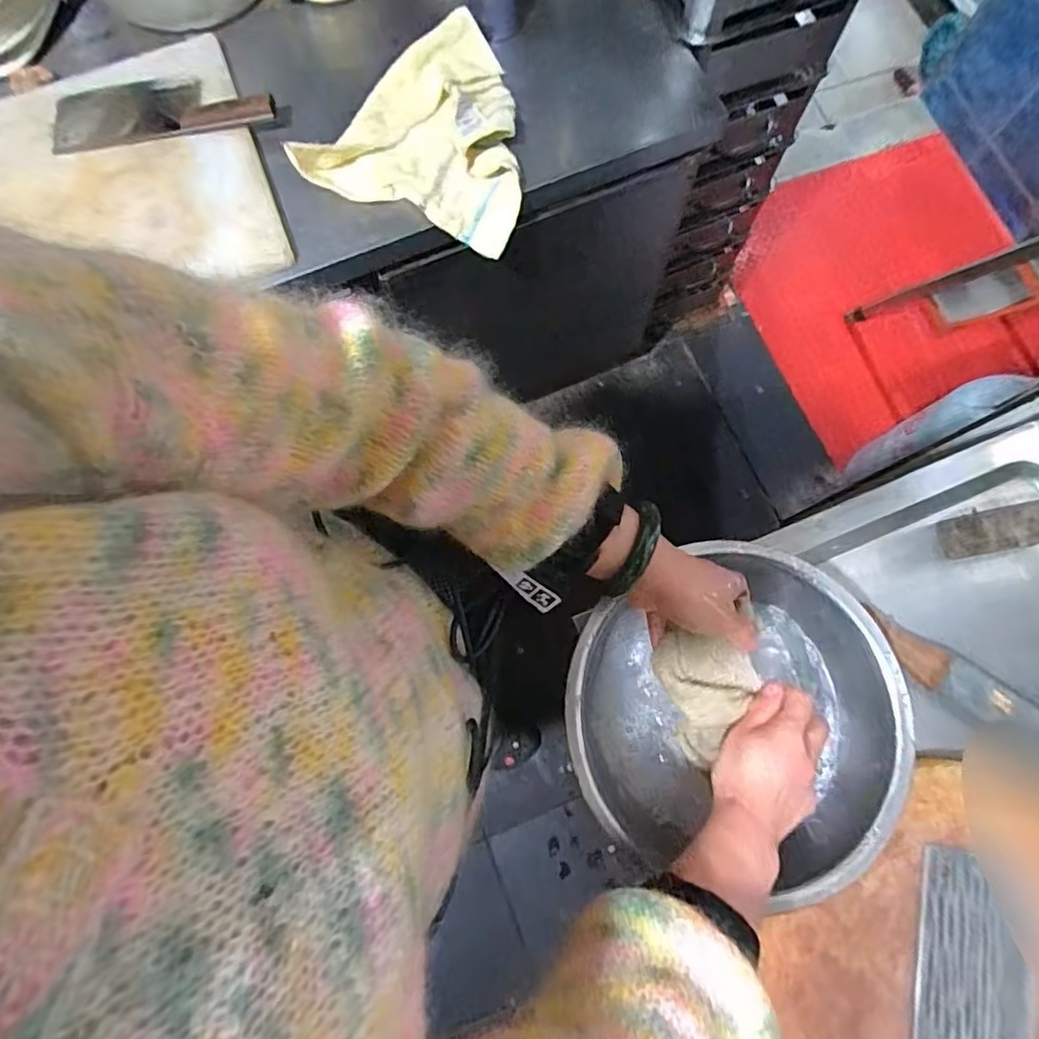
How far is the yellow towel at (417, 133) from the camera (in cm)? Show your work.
Edge pixels: (296, 171), (480, 26)
Actual size ~ 31.1 cm
Apparent size = sqrt((480 - 296)**2 + (171 - 26)**2) = 234 px
Focal length ~ 580 px
Distance from the camera = focal length * actual size / apparent size = 580 * 31.1 / 234 = 77.1 cm
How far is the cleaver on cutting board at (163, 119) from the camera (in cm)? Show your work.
Edge pixels: (51, 133), (273, 99)
Actual size ~ 29.7 cm
Apparent size = sqrt((273 - 51)**2 + (133 - 99)**2) = 225 px
Distance from the camera = focal length * actual size / apparent size = 580 * 29.7 / 225 = 76.6 cm
